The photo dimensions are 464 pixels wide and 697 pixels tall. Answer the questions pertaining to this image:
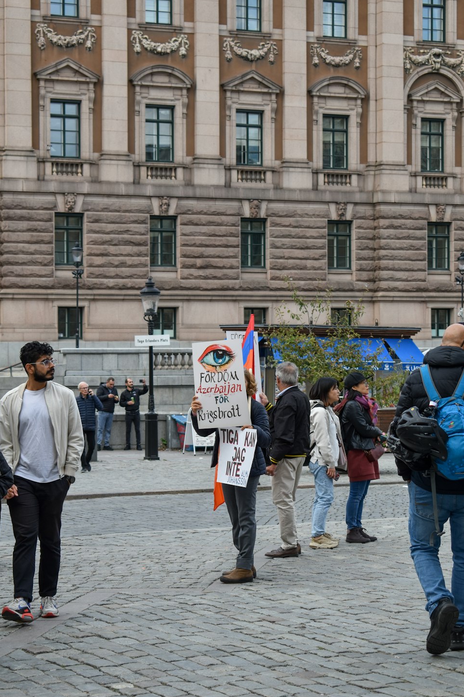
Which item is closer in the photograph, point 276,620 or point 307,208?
point 276,620

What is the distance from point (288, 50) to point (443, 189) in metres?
8.22

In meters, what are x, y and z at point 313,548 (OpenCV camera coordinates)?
(0.88, 2.16, 12.58)

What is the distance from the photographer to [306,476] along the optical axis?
23088mm

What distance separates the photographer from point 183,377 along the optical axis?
104 feet

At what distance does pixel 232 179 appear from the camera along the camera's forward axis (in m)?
43.1

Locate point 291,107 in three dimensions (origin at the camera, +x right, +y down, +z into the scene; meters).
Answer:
(2.24, -9.08, 43.75)

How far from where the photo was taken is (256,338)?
14.8 metres

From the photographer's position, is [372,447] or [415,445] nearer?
[415,445]

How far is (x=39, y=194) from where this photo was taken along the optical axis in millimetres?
40324

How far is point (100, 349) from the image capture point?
33.2 metres

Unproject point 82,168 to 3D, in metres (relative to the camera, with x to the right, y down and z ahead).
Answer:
(-5.26, -6.34, 41.01)

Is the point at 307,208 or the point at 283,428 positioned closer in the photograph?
the point at 283,428

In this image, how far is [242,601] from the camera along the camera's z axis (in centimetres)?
954

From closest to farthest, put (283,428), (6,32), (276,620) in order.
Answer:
(276,620) → (283,428) → (6,32)

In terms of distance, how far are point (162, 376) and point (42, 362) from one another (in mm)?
22703

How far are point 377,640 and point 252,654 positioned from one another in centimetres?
95

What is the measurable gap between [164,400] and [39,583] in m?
22.5

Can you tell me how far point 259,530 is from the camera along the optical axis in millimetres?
14243

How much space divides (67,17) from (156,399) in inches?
651

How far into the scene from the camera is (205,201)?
140 ft

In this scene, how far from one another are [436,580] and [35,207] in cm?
3432

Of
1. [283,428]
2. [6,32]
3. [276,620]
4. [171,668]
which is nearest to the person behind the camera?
[171,668]
